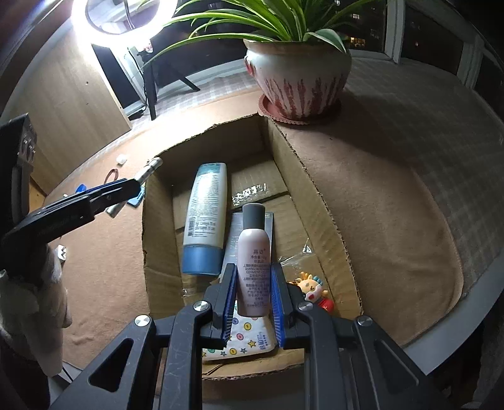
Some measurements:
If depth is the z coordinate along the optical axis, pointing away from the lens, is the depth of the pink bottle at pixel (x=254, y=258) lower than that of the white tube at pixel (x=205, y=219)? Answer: Yes.
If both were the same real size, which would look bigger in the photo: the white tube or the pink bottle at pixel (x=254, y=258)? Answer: The pink bottle.
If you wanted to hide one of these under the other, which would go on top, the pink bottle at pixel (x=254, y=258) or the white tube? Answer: The white tube.
